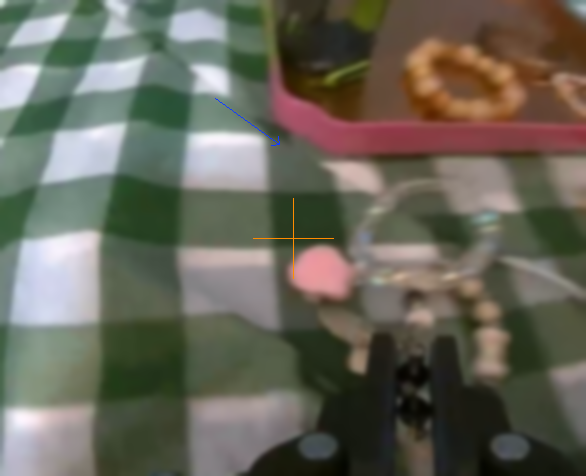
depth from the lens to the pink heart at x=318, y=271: 16.0 centimetres.
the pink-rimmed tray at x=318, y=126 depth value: 20.1 centimetres.
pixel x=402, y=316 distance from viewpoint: 16.0 centimetres.
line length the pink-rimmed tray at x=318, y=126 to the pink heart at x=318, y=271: 6.9 centimetres.
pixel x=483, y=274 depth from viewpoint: 17.3 centimetres.
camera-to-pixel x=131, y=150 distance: 18.8 centimetres.
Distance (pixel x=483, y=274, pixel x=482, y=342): 3.0 centimetres.
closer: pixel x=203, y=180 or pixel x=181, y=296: Pixel x=181, y=296.
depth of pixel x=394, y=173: 20.1 centimetres.
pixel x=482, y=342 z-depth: 15.3 centimetres.
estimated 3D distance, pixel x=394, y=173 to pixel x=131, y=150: 10.7 centimetres.
